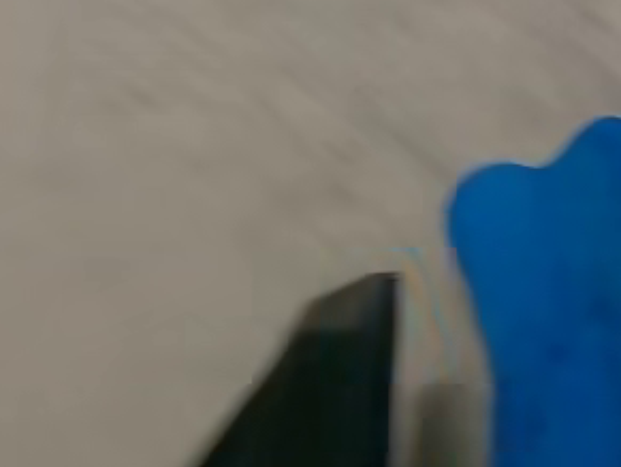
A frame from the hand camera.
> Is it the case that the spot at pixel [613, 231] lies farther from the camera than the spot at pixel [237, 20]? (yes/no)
no
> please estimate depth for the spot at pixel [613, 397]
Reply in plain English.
Measured from the camera, the spot at pixel [613, 397] is 0.090 m away.
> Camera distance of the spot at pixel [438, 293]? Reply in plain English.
The distance from the camera to the spot at pixel [438, 293] is 0.128 m.
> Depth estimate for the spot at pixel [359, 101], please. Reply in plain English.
The distance between the lens and the spot at pixel [359, 101] is 0.147 m.
